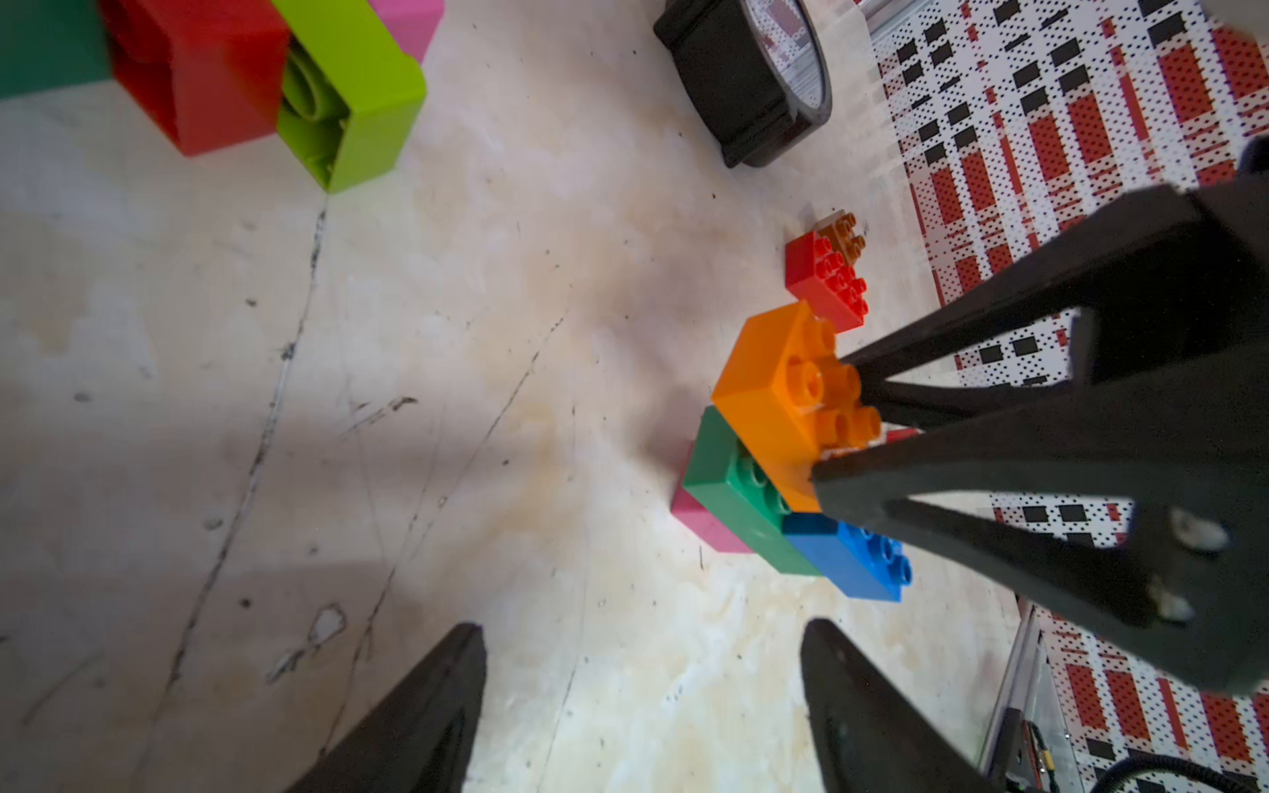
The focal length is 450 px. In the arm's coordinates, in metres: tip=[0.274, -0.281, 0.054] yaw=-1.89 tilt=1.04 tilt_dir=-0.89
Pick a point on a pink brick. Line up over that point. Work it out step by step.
Pink brick: at (704, 528)
Where the gripper would land: (536, 624)
Error right in the image ≈ 0.065 m
Error up in the image ≈ 0.026 m
Image right, in the arm's axes = (cos(yaw), sin(yaw)) = (cos(-1.89), sin(-1.89)) = (-0.314, -0.949)
Image up, in the arm's axes = (-sin(yaw), cos(yaw)) = (0.949, -0.314)
Move = error right × image right + error up × image up = 0.065 × (-0.314, -0.949) + 0.026 × (0.949, -0.314) = (0.004, -0.070) m
New position = tip + move = (0.274, -0.281) + (0.004, -0.070) = (0.278, -0.351) m
Distance to move = √(0.004² + (-0.070)²) = 0.070 m
Lined up already (within 0.02 m)? 0.070 ≥ 0.02, so no
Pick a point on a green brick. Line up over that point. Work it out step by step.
Green brick: at (729, 474)
Where the gripper would land: (536, 624)
Error right in the image ≈ 0.042 m
Error up in the image ≈ 0.039 m
Image right, in the arm's axes = (cos(yaw), sin(yaw)) = (cos(-1.89), sin(-1.89)) = (-0.314, -0.949)
Image up, in the arm's axes = (-sin(yaw), cos(yaw)) = (0.949, -0.314)
Move = error right × image right + error up × image up = 0.042 × (-0.314, -0.949) + 0.039 × (0.949, -0.314) = (0.024, -0.052) m
New position = tip + move = (0.274, -0.281) + (0.024, -0.052) = (0.298, -0.333) m
Distance to move = √(0.024² + (-0.052)²) = 0.057 m
Lined up already (within 0.02 m)? 0.057 ≥ 0.02, so no
